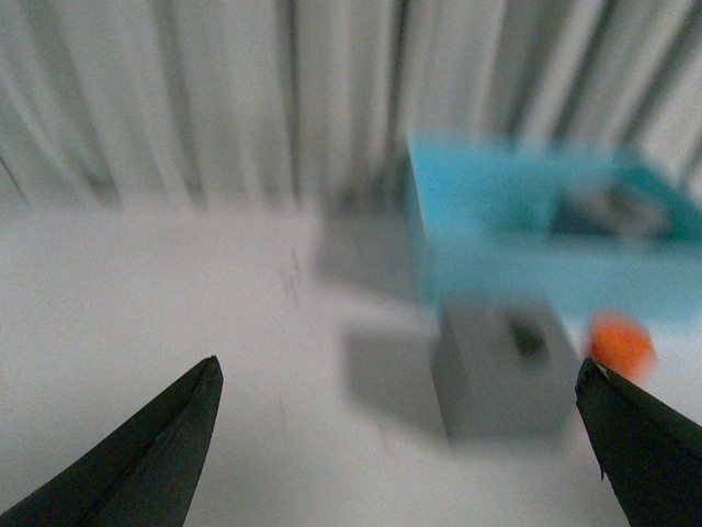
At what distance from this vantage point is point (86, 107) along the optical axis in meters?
0.546

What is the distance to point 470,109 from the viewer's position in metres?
0.546

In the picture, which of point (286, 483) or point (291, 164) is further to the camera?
point (291, 164)

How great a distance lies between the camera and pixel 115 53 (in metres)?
0.488

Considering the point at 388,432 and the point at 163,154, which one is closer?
the point at 388,432

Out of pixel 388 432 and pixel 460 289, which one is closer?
pixel 388 432

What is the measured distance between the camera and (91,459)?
68 millimetres

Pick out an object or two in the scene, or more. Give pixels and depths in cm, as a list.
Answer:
- cube (499, 366): 30.5 cm

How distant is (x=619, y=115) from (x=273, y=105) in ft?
1.437

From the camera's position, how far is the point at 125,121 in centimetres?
54.2

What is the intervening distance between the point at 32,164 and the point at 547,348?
2.191ft

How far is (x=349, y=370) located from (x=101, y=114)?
43.7 centimetres

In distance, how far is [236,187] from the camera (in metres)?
0.617

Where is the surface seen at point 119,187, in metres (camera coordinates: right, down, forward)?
(-0.323, -0.115, 0.607)

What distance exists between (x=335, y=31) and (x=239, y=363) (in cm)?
36.5

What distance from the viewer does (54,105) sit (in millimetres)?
542

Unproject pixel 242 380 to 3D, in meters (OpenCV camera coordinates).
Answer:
(-0.096, 0.098, 0.389)

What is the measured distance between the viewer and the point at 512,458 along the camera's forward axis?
1.107 ft
